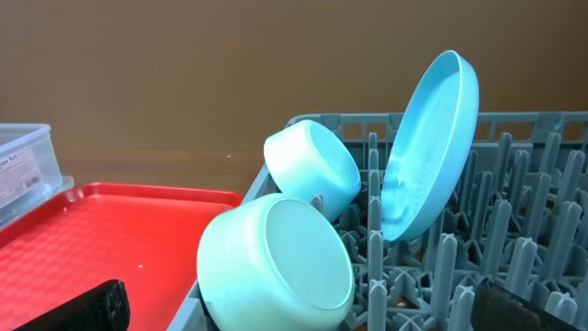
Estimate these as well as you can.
In the depth comparison of pixel (x=84, y=327) and pixel (x=329, y=312), the closer one is pixel (x=84, y=327).
The range from the camera to pixel (x=163, y=6) is 59.5 cm.
By my estimate, pixel (x=490, y=323) is 8.6 cm from the camera.
Given pixel (x=565, y=89) and pixel (x=208, y=312), the farther one from the lens is pixel (x=565, y=89).
Between pixel (x=459, y=234) and pixel (x=163, y=6), the distance is 55.9 cm.
The photo places pixel (x=459, y=234) at a depth of 39.4 cm.
